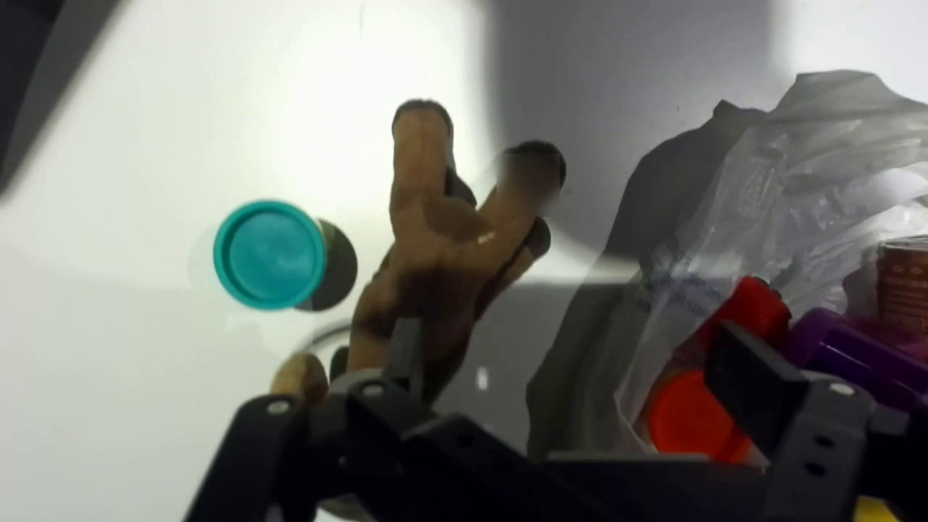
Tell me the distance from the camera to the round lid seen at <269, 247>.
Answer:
Its depth is about 250 mm.
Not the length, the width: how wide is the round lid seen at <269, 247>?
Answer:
51 mm wide.
